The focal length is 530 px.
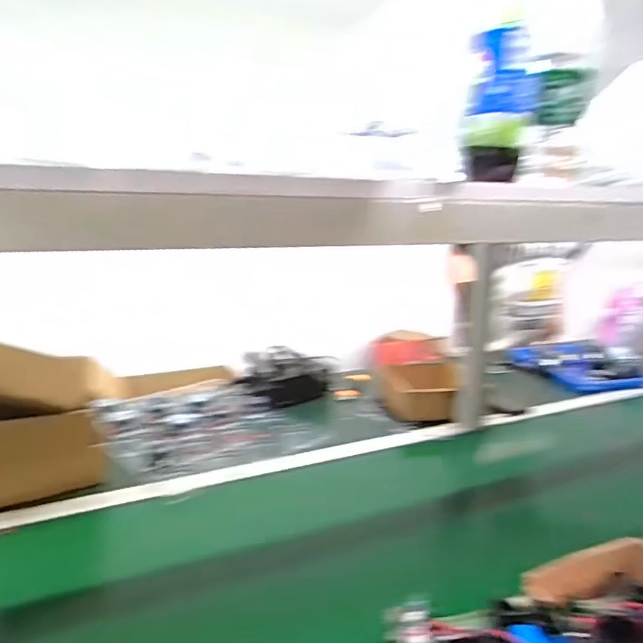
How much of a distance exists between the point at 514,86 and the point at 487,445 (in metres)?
1.527

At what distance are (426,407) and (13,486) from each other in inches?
30.06

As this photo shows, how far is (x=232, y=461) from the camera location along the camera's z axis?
96.5 centimetres

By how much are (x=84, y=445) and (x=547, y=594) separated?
69.6cm

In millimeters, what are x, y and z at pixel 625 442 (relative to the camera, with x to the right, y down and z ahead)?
(805, 322, 1417)

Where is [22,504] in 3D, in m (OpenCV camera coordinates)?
(-0.453, 0.277, 0.809)

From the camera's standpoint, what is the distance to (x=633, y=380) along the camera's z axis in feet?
4.384

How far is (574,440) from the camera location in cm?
156.6

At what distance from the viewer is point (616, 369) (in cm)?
140.4

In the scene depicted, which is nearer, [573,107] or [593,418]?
[573,107]

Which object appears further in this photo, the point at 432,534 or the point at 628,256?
the point at 628,256

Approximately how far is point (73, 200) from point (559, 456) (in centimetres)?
161.5

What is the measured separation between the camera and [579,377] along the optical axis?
1.472m

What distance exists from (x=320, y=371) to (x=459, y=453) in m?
0.356

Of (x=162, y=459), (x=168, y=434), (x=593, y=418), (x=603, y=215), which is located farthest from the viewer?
(x=593, y=418)

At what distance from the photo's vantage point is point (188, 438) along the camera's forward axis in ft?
3.320

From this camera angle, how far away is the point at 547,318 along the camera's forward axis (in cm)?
184.6

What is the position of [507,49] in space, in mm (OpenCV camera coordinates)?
(178, -261, 512)

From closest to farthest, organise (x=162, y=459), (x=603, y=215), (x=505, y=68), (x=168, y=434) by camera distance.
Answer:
(x=505, y=68), (x=603, y=215), (x=162, y=459), (x=168, y=434)

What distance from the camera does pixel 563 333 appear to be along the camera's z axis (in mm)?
1874

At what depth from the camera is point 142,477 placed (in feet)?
2.995

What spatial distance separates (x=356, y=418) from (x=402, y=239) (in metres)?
0.768

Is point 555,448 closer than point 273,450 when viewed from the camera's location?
No
